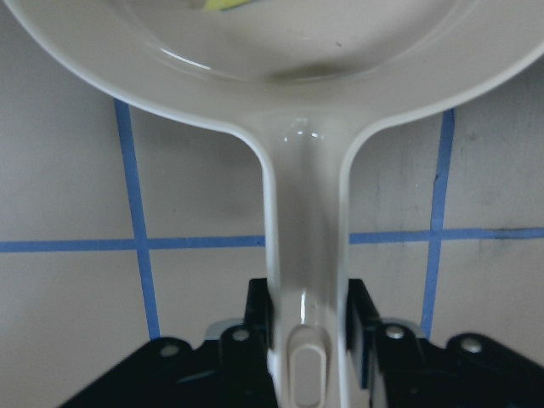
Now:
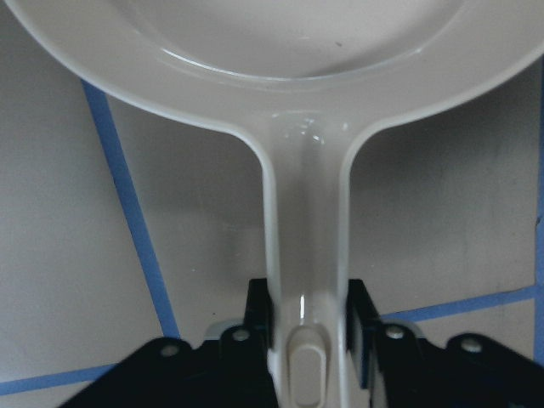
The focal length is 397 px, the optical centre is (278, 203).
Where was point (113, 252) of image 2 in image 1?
[106, 147]
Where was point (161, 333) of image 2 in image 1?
[134, 221]
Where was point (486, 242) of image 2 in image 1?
[395, 188]
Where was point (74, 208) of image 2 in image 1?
[82, 107]
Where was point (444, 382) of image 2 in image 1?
on the gripper
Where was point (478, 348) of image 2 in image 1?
on the gripper
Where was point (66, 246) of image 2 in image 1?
[71, 136]
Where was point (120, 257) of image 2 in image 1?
[111, 152]
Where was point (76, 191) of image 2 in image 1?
[86, 93]
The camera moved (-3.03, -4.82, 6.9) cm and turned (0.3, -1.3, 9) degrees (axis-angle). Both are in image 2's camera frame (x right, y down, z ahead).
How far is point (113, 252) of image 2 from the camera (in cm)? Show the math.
Same point in image 1: (106, 147)
Lens distortion: small
With the camera's turn undone = (106, 147) rotated by (-0.3, 1.3, -9) degrees = (110, 176)
Disparity in y = 176 - 252 = -76 px
Pixels from centre = 176 - 203 = -27 px
Depth = (focal length * move down - pixels from centre * move ahead) / disparity = (397 * (-4.82) - (-27) * 6.9) / (-76) = (-1913.54 - (-186.3)) / (-76) = -1727.24 / (-76) = 22.7 cm
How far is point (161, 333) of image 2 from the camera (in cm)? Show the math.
Same point in image 1: (134, 221)
Lens distortion: small
With the camera's turn undone = (134, 221) rotated by (-0.3, 1.3, -9) degrees = (149, 244)
Disparity in y = 244 - 333 = -89 px
Pixels from centre = 244 - 203 = 41 px
Depth = (focal length * move down - pixels from centre * move ahead) / disparity = (397 * (-4.82) - 41 * 6.9) / (-89) = (-1913.54 - 282.9) / (-89) = -2196.44 / (-89) = 24.7 cm
